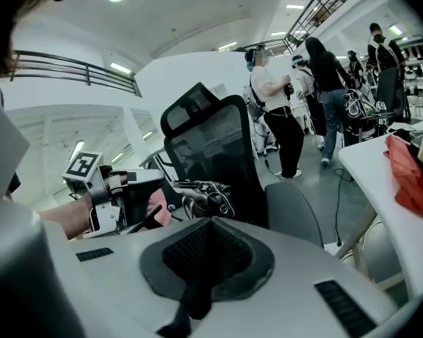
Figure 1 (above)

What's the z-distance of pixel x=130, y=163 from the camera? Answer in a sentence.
Its depth is about 440 cm.
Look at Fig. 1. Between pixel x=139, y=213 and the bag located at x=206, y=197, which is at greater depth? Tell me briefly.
Looks like the bag located at x=206, y=197.
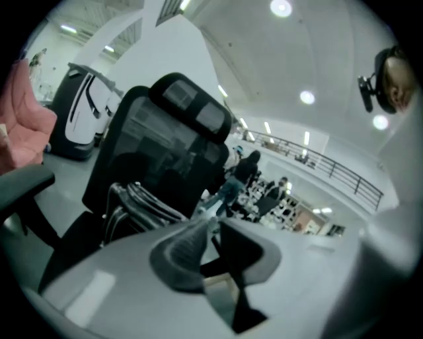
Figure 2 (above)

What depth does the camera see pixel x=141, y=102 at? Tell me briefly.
Depth: 26 cm.
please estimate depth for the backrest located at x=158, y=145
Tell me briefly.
Close to 32 cm.
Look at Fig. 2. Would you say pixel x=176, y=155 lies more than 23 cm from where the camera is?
yes
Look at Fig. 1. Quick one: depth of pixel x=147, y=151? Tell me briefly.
Somewhere near 205 cm.
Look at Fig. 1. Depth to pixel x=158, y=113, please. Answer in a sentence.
Pixel x=158, y=113 sits about 245 cm away.
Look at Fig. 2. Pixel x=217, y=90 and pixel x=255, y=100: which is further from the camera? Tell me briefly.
Farther: pixel x=255, y=100
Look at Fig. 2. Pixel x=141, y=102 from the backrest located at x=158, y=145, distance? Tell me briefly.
approx 17 cm
